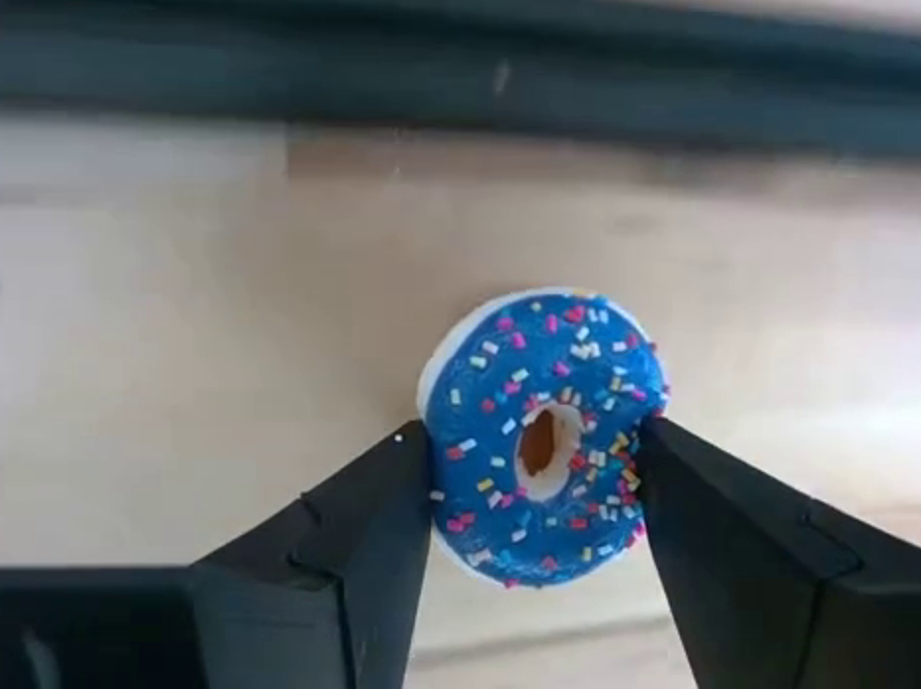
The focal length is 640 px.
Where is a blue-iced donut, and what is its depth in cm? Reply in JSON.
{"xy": [550, 352], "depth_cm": 10.1}
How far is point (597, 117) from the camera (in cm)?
9.9
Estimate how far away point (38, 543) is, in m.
0.101
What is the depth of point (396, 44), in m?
0.087
